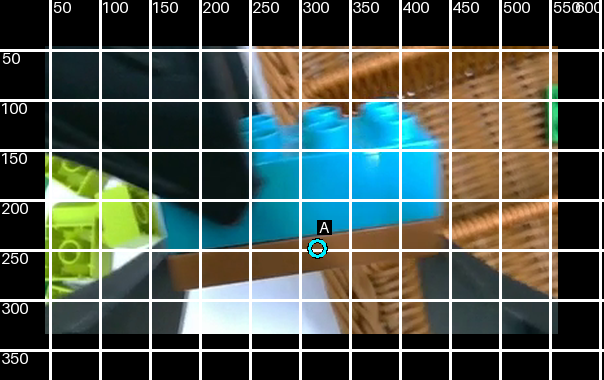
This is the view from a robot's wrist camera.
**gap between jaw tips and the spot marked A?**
0.030 meters

